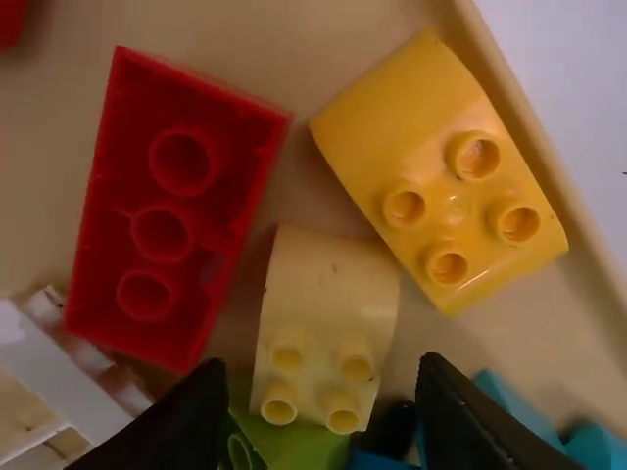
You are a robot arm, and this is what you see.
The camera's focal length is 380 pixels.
Operator: If you edit the photo so the red block near (230, 137) and the deeper yellow block near (441, 166) trade places, would the deeper yellow block near (441, 166) then be on the left or right of the red block near (230, 137)?
Robot: left
Operator: If someone at the camera is told to take the rightmost of the two, which do they pick, the red block near (230, 137) or the pale yellow block near (328, 279)?
Robot: the pale yellow block
Operator: If the robot pushed the green block near (295, 446) sideways toward the deeper yellow block near (441, 166), would it push to the right or left, as seen by the camera?
Robot: right
Operator: If the picture were flipped upside down, would the pale yellow block near (328, 279) be below the deeper yellow block near (441, 166)?
Robot: no
Operator: If you swept your eyes down from the top edge of the picture, which of the pale yellow block near (328, 279) or the deeper yellow block near (441, 166) would you come to first?
Robot: the deeper yellow block
